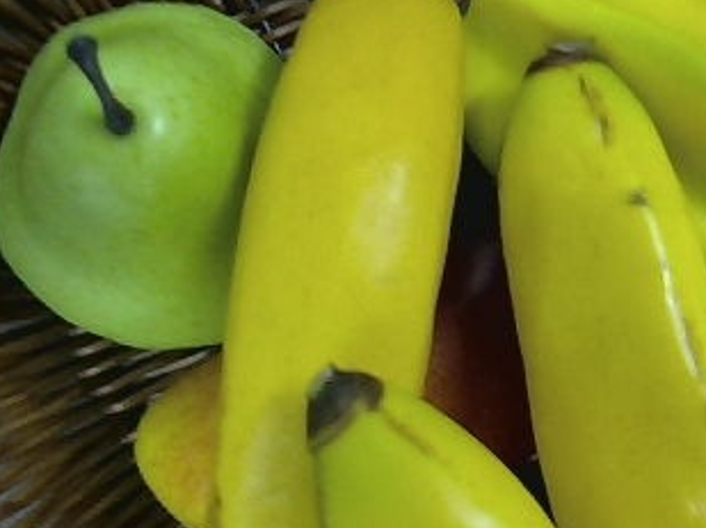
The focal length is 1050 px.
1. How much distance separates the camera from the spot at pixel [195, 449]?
Around 20.2 centimeters
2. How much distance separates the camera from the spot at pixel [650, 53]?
Around 20.0 centimeters
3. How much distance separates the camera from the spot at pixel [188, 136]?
Around 19.2 centimeters
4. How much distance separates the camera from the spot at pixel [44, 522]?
Around 24.2 centimeters
